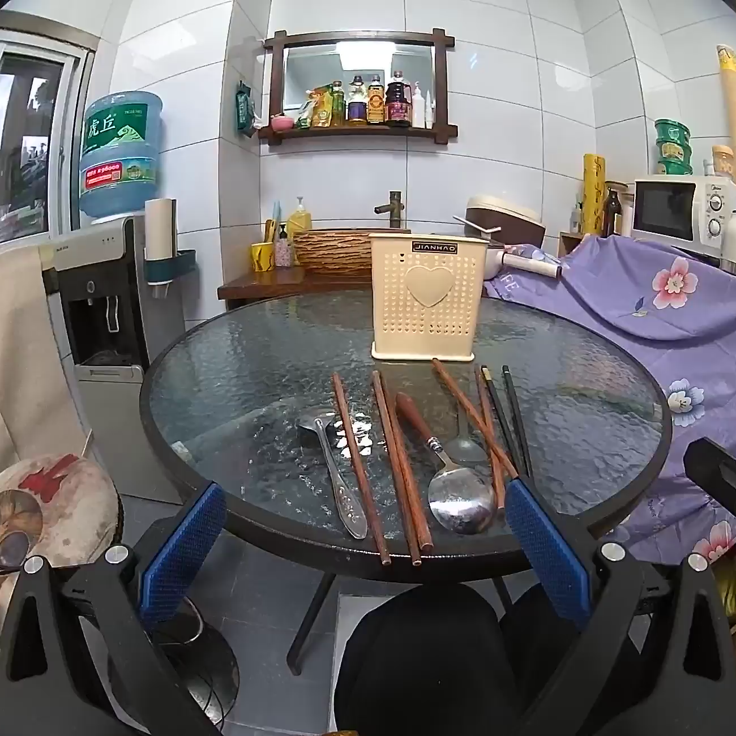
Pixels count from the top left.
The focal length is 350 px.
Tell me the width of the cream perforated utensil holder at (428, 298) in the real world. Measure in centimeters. Around 13.1 centimeters.
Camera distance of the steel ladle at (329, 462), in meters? Around 0.254 meters.
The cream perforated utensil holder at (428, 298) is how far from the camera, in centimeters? Around 40.5 centimeters.
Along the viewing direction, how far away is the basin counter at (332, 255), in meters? Around 0.962 meters.
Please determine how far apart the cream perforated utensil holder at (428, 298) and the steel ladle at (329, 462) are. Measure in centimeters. Around 24.3 centimeters.
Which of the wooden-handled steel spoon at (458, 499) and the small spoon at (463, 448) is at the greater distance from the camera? The small spoon.
